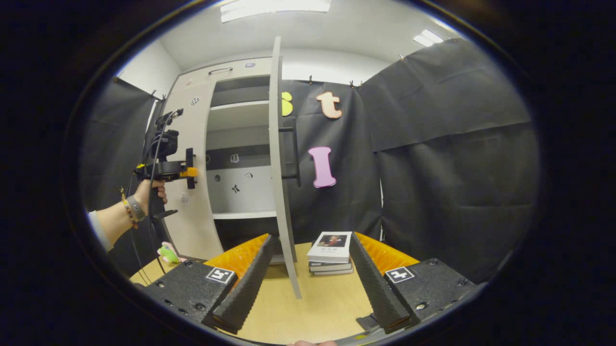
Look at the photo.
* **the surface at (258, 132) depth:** 73 centimetres
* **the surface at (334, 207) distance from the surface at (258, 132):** 76 centimetres
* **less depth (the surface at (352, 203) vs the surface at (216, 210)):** the surface at (216, 210)
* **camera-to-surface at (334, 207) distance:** 108 centimetres
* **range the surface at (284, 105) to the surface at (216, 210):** 92 centimetres
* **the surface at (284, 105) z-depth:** 102 centimetres
